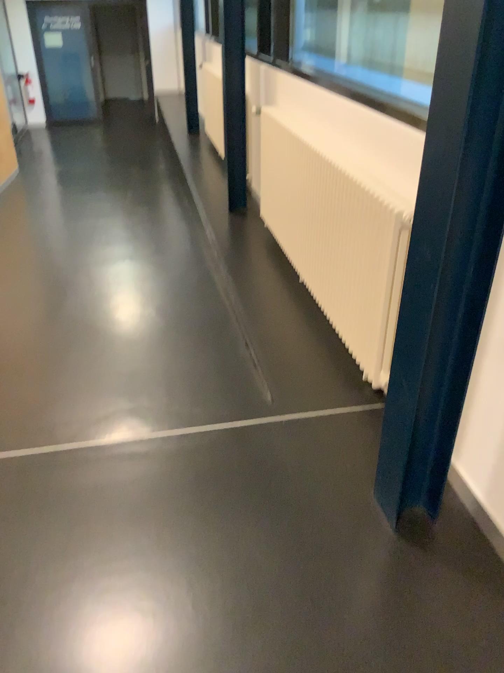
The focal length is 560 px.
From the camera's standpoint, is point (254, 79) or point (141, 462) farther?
point (254, 79)

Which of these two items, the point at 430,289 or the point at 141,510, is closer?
the point at 430,289

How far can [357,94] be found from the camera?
7.94ft

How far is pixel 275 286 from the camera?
3389 millimetres

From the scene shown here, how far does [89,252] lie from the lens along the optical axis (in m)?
4.40

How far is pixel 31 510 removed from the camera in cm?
190

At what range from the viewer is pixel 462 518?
5.99ft

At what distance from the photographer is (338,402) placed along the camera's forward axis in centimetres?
241

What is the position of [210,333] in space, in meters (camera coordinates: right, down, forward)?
(-0.22, 0.03, 3.06)

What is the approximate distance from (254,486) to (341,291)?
97 centimetres

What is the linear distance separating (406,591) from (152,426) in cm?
116

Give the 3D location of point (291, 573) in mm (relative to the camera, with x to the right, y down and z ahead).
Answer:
(121, 728, 1668)

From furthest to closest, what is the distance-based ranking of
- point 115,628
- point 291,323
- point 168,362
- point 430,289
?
point 291,323
point 168,362
point 115,628
point 430,289

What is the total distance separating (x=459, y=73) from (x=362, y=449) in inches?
54.9

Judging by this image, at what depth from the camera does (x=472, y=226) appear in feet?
4.47

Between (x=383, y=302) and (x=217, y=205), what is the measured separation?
291 centimetres

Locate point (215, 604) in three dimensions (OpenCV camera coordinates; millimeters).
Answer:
(-101, 779, 1581)

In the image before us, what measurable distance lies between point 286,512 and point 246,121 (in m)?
3.14

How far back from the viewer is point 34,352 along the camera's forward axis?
2.91m

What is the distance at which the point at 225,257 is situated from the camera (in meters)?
3.84

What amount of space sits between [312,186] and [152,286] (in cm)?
141

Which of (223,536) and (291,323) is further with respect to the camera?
(291,323)

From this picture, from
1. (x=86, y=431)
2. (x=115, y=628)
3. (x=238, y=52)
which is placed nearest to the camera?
(x=115, y=628)
